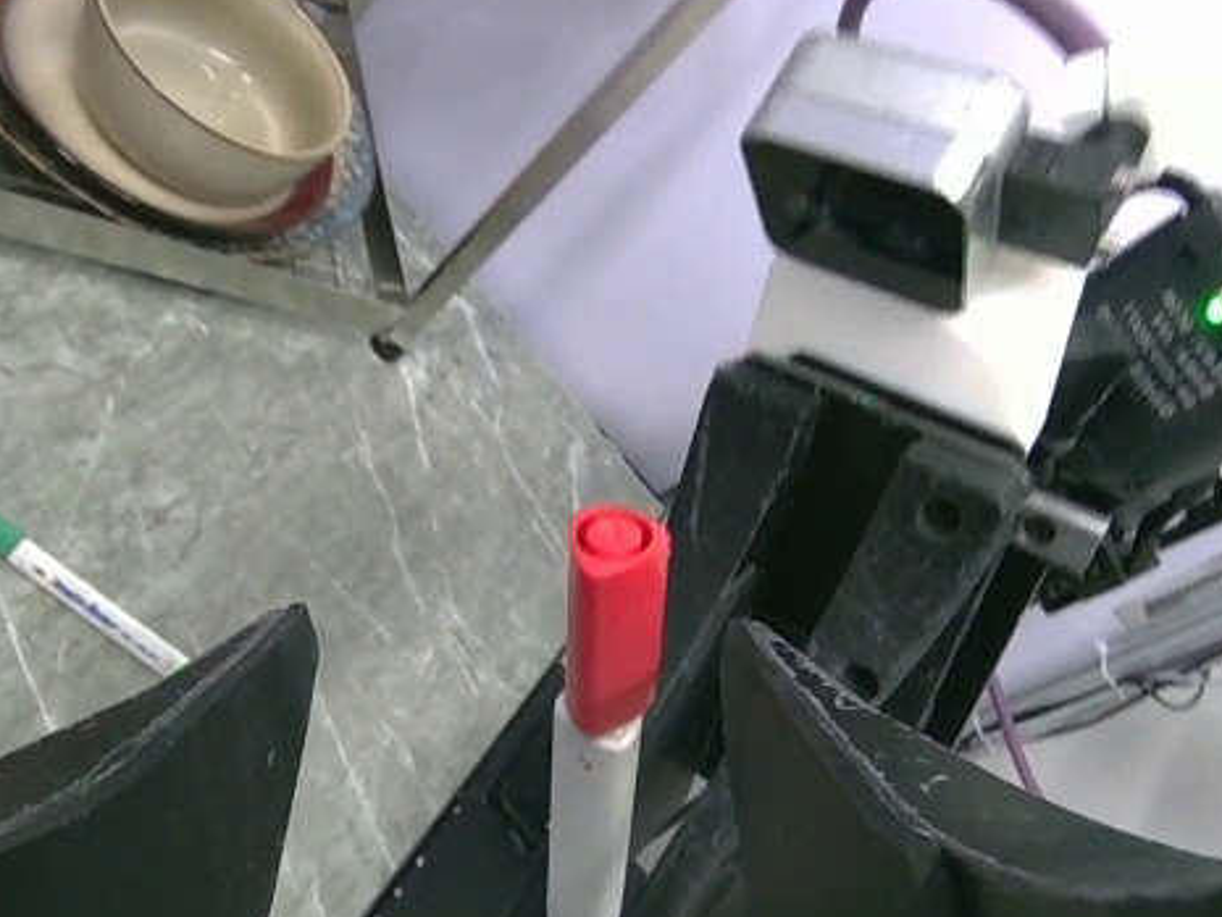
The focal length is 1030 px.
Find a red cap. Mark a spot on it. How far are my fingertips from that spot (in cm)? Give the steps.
Where the fingertips would meet: at (517, 639), depth ≈ 14.9 cm
Red cap: at (618, 547), depth ≈ 12.2 cm
Forward = object depth − fingertip depth = 12.2 − 14.9 = -2.7 cm
Right of the fingertips ≈ 1.3 cm
Down from the fingertips ≈ -1.4 cm
Total distance = √(forward² + right² + down²) = √((-2.7)² + 1.3² + (-1.4)²) = 3.3 cm
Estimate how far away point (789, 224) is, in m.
0.19
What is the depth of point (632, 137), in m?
0.75
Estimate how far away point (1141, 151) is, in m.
0.17
